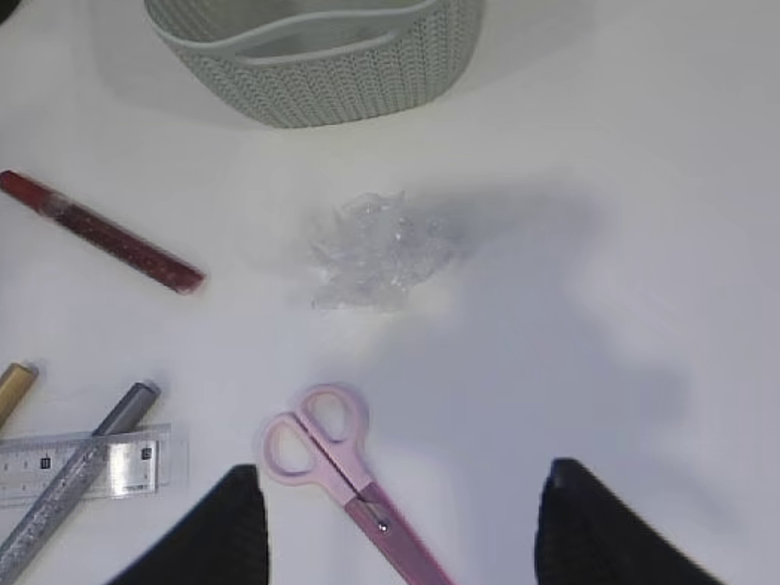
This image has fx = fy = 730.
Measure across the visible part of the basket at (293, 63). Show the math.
Physical size: about 13.7 cm
Edges: (183, 64), (466, 64)
Size in the image = 466 - 183 = 283 px
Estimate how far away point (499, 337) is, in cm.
35.0
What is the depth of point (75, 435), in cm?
36.6
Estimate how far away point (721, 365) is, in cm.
33.3
